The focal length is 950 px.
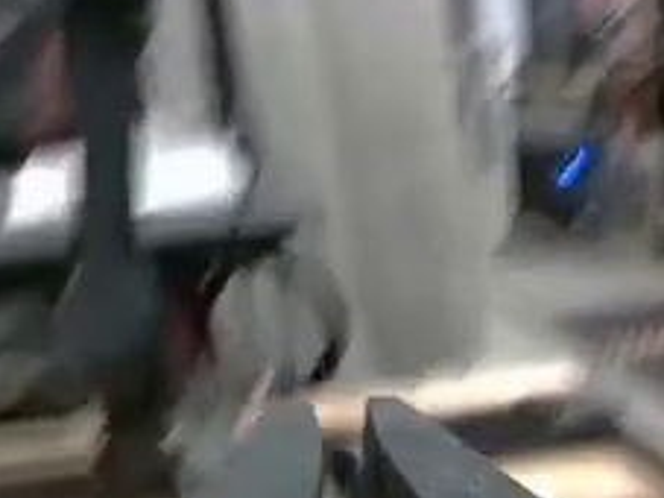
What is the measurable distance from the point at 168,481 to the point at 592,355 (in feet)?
10.242

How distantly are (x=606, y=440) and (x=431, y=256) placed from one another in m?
1.883

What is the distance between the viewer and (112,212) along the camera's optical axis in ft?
2.077

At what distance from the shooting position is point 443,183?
261.0cm

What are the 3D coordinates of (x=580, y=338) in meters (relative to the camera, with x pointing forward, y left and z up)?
(3.856, -0.977, -0.359)

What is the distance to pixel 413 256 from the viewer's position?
2.613 metres

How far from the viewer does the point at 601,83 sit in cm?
543.9

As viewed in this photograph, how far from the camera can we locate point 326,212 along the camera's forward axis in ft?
8.109

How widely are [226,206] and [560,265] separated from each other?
158.83 inches

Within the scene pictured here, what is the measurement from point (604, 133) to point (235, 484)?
18.381 feet

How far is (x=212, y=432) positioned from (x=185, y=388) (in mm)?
76

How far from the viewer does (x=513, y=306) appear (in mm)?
4337

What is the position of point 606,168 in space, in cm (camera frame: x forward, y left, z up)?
(542.5, -150.9, 44.1)

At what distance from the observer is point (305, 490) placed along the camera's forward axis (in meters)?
0.079

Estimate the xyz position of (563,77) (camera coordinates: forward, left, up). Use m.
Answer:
(5.540, -1.293, 0.966)

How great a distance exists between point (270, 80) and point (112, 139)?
1.745 metres

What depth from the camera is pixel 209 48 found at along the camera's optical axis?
1529 mm

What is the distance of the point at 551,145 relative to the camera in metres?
5.570
